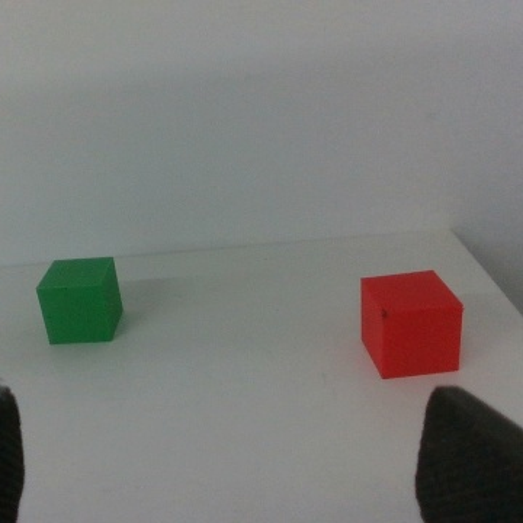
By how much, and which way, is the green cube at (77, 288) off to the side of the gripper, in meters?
0.089 m to the left
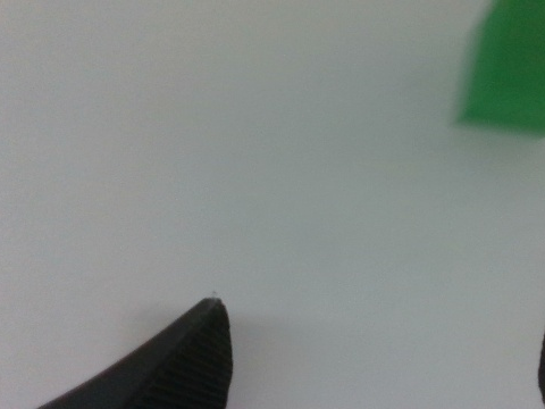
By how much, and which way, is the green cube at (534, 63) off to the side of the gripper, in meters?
0.070 m to the right
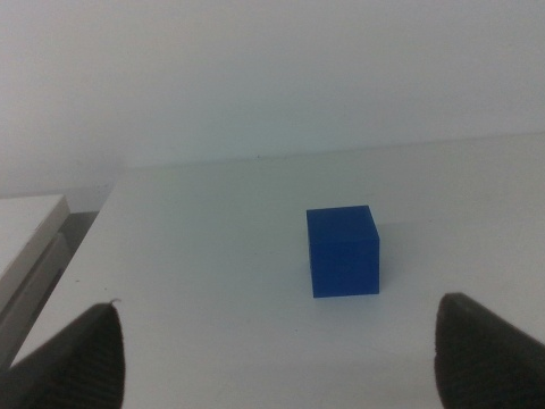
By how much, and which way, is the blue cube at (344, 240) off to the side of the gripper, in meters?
0.055 m to the right
